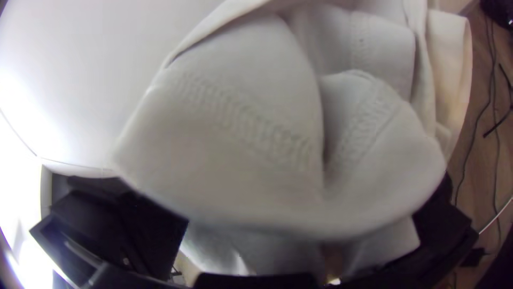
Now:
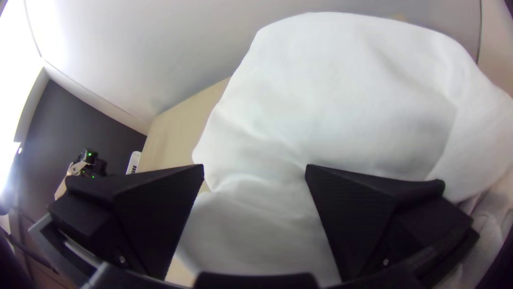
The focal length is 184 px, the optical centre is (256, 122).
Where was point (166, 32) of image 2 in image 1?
[136, 90]
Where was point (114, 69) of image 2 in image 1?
[108, 138]
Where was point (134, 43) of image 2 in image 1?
[116, 109]
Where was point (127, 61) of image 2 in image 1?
[116, 127]
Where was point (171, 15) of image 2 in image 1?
[134, 75]
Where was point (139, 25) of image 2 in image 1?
[113, 94]
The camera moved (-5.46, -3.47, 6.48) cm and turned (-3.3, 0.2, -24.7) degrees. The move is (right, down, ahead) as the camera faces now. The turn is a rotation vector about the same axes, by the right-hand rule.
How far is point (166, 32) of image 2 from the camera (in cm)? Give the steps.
Same point in image 1: (136, 90)
Lens distortion: too large to triangulate
Depth by eye ≈ 42.7 cm
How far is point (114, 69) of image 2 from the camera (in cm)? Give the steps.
Same point in image 1: (108, 138)
Lens distortion: too large to triangulate
Depth by eye ≈ 62.2 cm
